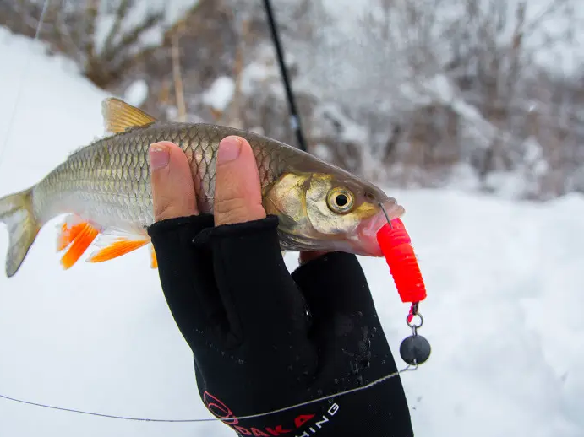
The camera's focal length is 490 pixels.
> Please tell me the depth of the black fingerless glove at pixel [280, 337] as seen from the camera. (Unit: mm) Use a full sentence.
The black fingerless glove at pixel [280, 337] sits 197 millimeters from the camera.
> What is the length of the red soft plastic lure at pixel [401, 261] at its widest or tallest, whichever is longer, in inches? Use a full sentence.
The overall length of the red soft plastic lure at pixel [401, 261] works out to 1.5 inches.
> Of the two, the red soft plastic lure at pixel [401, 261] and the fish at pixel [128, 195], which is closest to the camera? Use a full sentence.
Comparing how far the red soft plastic lure at pixel [401, 261] and the fish at pixel [128, 195] are from the camera, the nearer is the red soft plastic lure.
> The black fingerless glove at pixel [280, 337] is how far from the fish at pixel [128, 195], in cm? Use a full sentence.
Between the fish at pixel [128, 195] and the black fingerless glove at pixel [280, 337], the distance is 10.8 centimeters.
